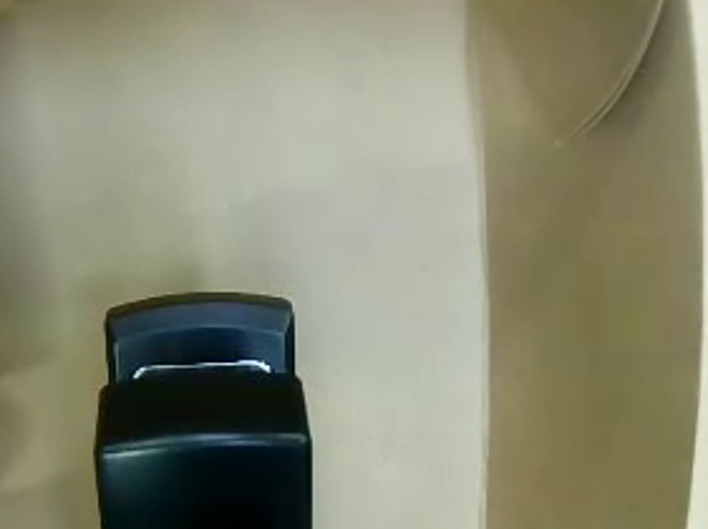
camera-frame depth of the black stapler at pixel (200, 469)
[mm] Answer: 112 millimetres or so.
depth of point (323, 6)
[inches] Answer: Close to 9.2 inches.
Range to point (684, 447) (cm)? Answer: Approximately 18.8 centimetres.
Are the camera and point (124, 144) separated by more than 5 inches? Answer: yes
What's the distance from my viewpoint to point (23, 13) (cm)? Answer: 20.4 centimetres from the camera.
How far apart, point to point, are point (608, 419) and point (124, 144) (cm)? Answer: I get 13.3 centimetres.
